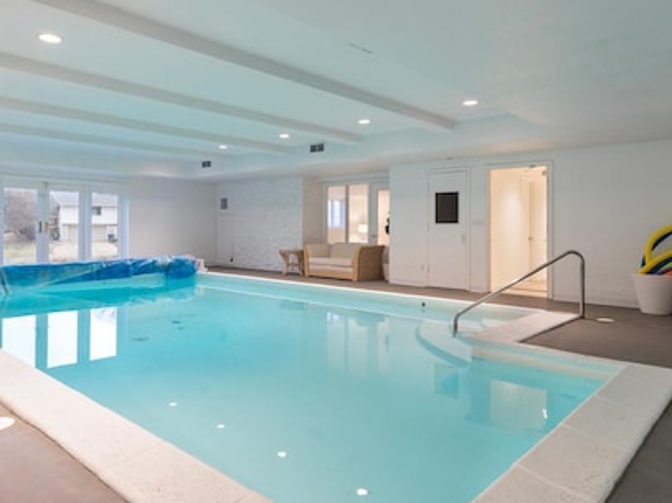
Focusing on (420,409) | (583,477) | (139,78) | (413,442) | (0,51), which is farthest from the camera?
(139,78)

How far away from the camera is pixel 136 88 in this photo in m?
5.44

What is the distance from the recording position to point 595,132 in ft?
21.3

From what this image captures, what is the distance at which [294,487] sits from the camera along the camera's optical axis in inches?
92.5

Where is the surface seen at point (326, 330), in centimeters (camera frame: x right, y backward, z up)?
(-13, -576, -89)

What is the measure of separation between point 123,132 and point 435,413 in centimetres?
687

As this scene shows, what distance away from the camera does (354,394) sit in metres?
3.62

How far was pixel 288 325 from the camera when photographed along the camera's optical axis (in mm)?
5988

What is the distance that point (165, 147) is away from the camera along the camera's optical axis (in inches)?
371

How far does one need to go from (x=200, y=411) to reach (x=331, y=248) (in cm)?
796

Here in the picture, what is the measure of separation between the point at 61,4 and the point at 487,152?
20.6 ft

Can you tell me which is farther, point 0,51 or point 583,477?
point 0,51

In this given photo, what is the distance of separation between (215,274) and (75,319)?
4.27 m

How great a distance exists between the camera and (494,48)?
12.0 feet

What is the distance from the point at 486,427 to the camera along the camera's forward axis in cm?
314

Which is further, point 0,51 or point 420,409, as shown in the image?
point 0,51

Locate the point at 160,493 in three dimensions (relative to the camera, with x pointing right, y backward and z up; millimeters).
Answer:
(-643, -1814, -889)

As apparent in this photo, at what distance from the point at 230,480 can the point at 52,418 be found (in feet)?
3.72

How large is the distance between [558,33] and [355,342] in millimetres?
3185

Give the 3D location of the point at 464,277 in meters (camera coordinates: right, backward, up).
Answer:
(2.11, -8.77, -0.45)

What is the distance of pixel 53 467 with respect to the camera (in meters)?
2.01

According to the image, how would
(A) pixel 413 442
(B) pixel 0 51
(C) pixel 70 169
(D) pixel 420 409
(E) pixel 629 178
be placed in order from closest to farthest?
1. (A) pixel 413 442
2. (D) pixel 420 409
3. (B) pixel 0 51
4. (E) pixel 629 178
5. (C) pixel 70 169
